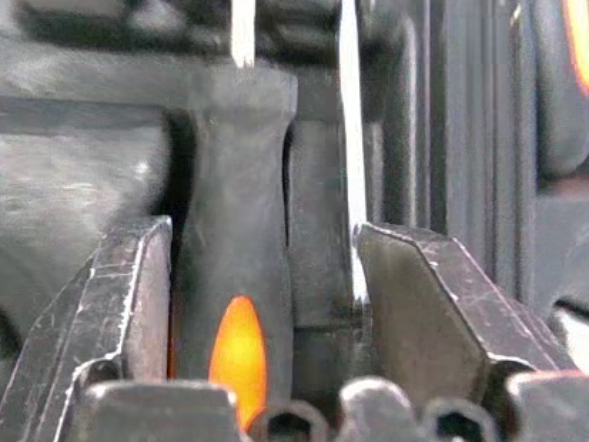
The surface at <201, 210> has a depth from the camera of 11.4 cm.
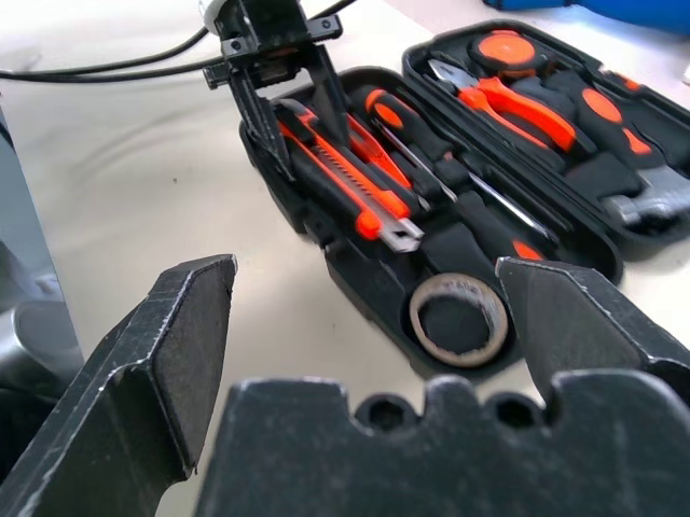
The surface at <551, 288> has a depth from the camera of 8.0 cm.
